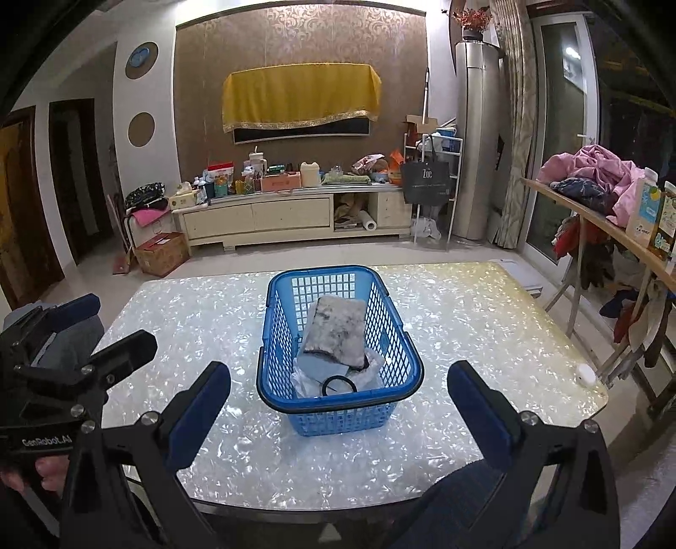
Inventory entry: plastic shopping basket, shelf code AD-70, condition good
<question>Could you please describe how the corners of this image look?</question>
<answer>The corners are darkened by the rounded edge of the wide-angle view.</answer>
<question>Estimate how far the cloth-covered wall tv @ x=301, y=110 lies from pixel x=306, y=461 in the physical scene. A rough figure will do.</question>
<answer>2.0 metres</answer>
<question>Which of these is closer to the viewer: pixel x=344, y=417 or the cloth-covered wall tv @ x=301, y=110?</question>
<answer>pixel x=344, y=417</answer>
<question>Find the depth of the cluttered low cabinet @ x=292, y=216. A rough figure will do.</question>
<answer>1.7 metres</answer>
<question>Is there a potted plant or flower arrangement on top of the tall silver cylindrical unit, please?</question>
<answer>Yes, there is</answer>
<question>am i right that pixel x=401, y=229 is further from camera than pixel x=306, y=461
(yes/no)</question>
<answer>yes</answer>
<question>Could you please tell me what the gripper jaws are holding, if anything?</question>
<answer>Nothing; they are empty</answer>
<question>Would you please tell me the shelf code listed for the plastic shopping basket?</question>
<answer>AD-70</answer>
